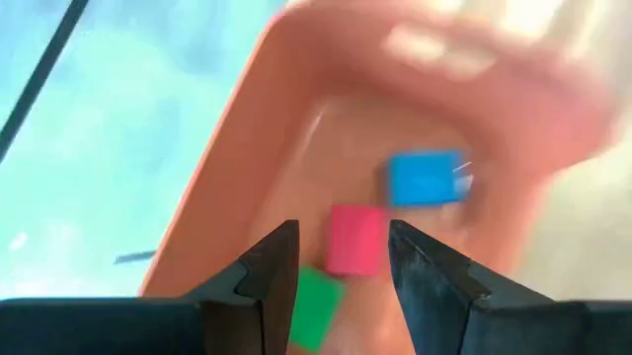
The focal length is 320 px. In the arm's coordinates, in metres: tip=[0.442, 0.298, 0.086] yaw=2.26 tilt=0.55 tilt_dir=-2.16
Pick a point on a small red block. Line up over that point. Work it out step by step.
Small red block: at (358, 226)
Spot straight below the gripper: (357, 236)
Gap right in the picture ≈ 0.000 m
Gap up in the picture ≈ 0.005 m
Picture right, in the arm's axes = (cos(yaw), sin(yaw)) = (cos(2.26), sin(2.26)) = (-0.636, 0.772)
Picture up, in the arm's axes = (-sin(yaw), cos(yaw)) = (-0.772, -0.636)
Move = gap right × picture right + gap up × picture up = 0.000 × (-0.636, 0.772) + 0.005 × (-0.772, -0.636) = (-0.004, -0.003) m
Goal = tip + move = (0.442, 0.298) + (-0.004, -0.003) = (0.438, 0.295) m
Distance to move = √((-0.004)² + (-0.003)²) = 0.005 m
Already lined up (within 0.02 m)? 0.005 < 0.02, so yes
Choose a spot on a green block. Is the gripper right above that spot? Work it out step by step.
Green block: at (321, 290)
Spot straight below the gripper: (357, 236)
Gap right in the picture ≈ -0.020 m
Gap up in the picture ≈ -0.028 m
Picture right, in the arm's axes = (cos(yaw), sin(yaw)) = (cos(2.26), sin(2.26)) = (-0.636, 0.772)
Picture up, in the arm's axes = (-sin(yaw), cos(yaw)) = (-0.772, -0.636)
Move = gap right × picture right + gap up × picture up = -0.020 × (-0.636, 0.772) + (-0.028) × (-0.772, -0.636) = (0.034, 0.002) m
Goal = tip + move = (0.442, 0.298) + (0.034, 0.002) = (0.476, 0.300) m
Distance to move = √(0.034² + 0.002²) = 0.034 m
Lined up (within 0.02 m)? 0.034 ≥ 0.02, so no
